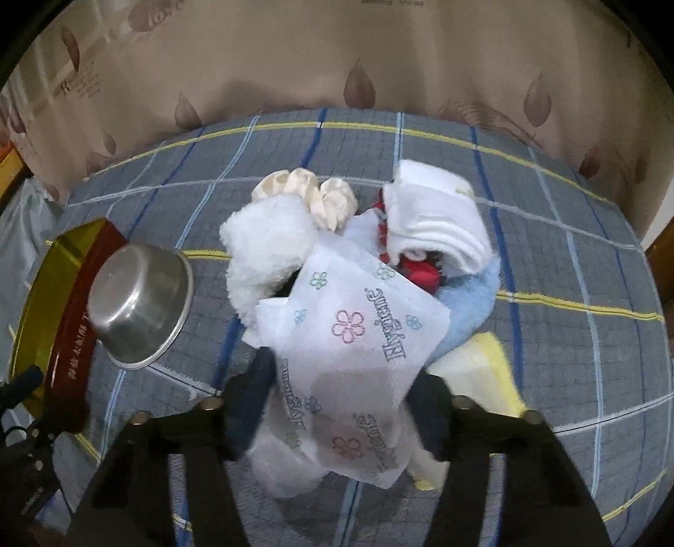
Do you know how wide the fluffy white cloth seen at 270,238 is? -> 6.5 centimeters
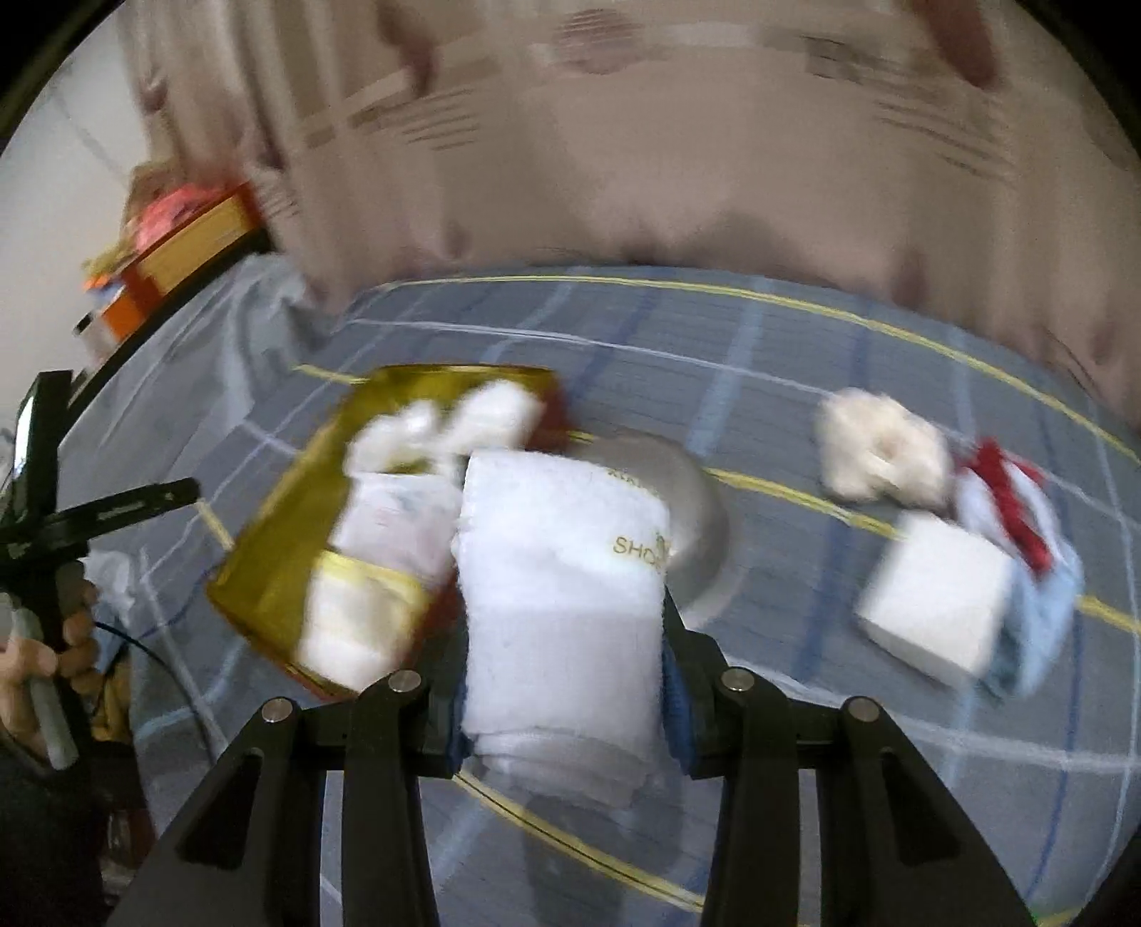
Do you know how wide the white towel seen at 560,545 is? -> 4.3 centimeters
